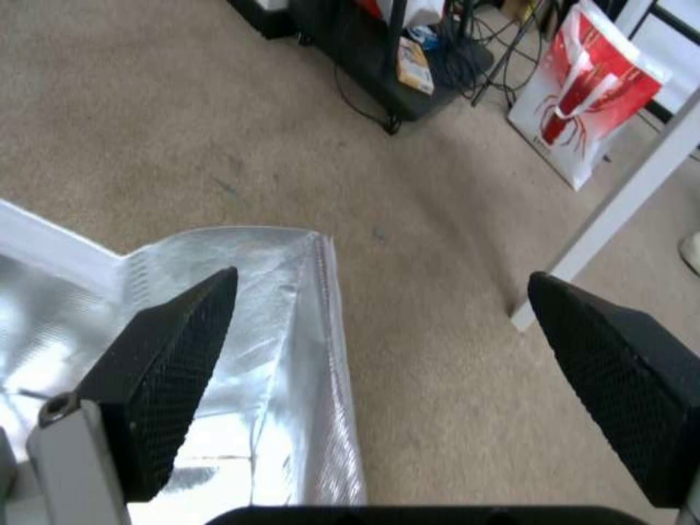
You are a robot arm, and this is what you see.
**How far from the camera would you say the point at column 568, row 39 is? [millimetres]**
1007 millimetres

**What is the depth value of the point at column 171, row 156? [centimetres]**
58.6 centimetres

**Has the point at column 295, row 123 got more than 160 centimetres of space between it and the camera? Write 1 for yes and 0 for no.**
0

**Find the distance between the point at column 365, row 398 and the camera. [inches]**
18.6 inches

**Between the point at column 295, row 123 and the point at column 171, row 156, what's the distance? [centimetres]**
26.4 centimetres

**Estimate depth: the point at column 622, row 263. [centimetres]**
96.2 centimetres

